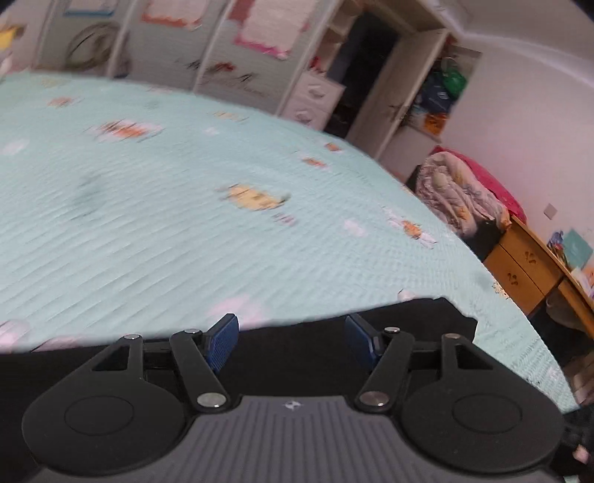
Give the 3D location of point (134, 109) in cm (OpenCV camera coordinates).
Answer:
(-41.8, -38.2, 57.6)

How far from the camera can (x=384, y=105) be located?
2431mm

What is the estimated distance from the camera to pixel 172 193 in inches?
14.16

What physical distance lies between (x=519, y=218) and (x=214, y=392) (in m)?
1.65

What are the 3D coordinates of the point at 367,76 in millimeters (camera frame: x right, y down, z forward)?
(989, -2295, 2961)

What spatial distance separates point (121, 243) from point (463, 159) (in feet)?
5.82

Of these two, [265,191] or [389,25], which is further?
[389,25]

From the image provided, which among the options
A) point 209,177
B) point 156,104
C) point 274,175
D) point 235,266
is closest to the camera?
point 235,266

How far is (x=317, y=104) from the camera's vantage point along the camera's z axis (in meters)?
2.01

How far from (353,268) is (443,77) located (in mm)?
2706

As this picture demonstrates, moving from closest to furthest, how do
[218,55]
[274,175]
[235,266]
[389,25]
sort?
[235,266], [274,175], [218,55], [389,25]

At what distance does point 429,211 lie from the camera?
36.56 inches

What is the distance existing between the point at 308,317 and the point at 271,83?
2.04 m

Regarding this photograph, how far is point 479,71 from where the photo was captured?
1667 millimetres

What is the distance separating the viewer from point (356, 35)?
254.5 centimetres

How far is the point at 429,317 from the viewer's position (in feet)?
1.25

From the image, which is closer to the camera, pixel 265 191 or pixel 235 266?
pixel 235 266

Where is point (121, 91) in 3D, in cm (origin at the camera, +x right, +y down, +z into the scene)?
(-57.7, -55.0, 68.5)

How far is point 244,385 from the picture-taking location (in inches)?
7.56

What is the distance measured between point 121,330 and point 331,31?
247.6 cm

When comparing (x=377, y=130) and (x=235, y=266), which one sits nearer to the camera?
(x=235, y=266)

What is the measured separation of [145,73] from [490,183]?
2379 mm

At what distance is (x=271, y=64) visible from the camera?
1.70m
